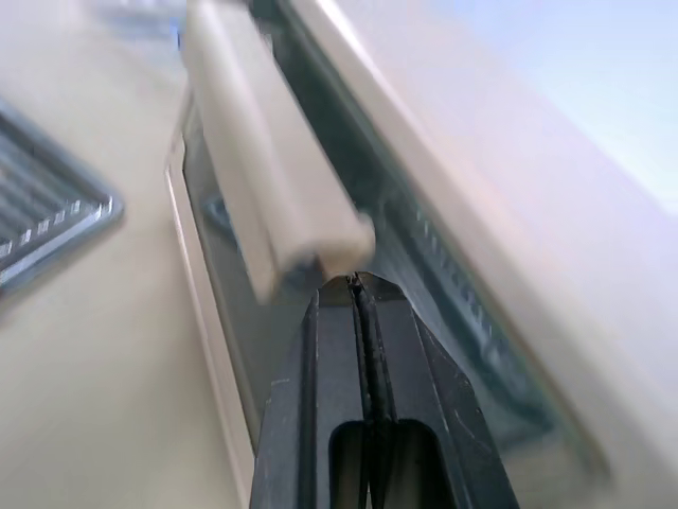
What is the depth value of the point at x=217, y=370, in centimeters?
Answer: ~23.8 centimeters.
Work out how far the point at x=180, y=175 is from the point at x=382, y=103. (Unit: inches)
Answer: ~8.8 inches.
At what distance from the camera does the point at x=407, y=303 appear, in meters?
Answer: ~0.076 meters.
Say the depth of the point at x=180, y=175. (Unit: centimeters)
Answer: ~30.0 centimeters.
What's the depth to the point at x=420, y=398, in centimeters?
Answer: ~6.0 centimeters.
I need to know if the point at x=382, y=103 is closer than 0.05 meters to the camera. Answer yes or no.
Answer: No.
